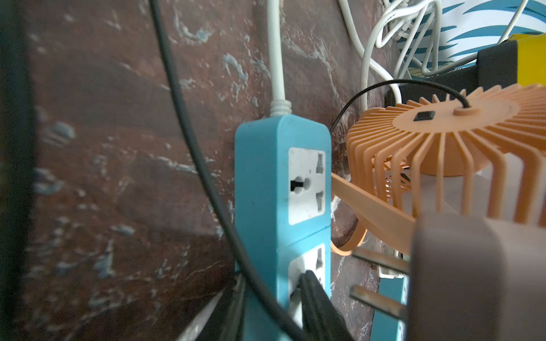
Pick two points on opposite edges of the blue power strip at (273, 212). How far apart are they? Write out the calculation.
Physical span ≈ 5.3 cm
Edges: (235, 212), (330, 212)
Span in the image = 330 - 235 = 95 px
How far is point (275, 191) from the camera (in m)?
0.081
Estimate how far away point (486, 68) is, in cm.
22.1
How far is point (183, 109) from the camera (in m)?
0.082
